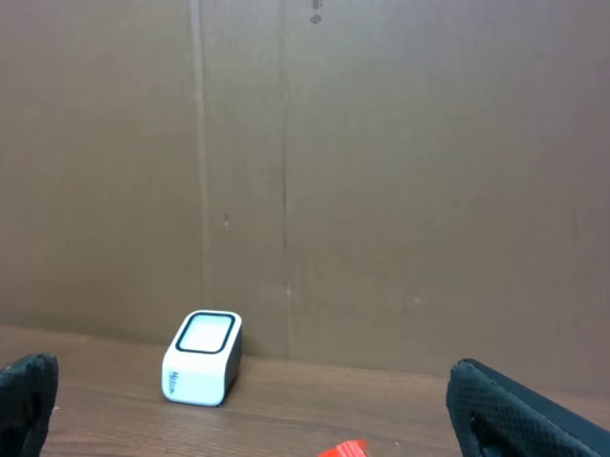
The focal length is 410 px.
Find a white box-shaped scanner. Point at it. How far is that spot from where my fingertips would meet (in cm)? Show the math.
Where the fingertips would meet: pixel (252, 378), depth ≈ 9.5 cm
White box-shaped scanner: pixel (201, 359), depth ≈ 55.0 cm
Forward = object depth − fingertip depth = 55.0 − 9.5 = 45.5 cm
Right of the fingertips ≈ -6.9 cm
Down from the fingertips ≈ 14.3 cm
Total distance = √(forward² + right² + down²) = √(45.5² + (-6.9)² + 14.3²) = 48.2 cm
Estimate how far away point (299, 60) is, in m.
0.608
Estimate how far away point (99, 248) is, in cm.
78.5
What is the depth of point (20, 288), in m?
0.877
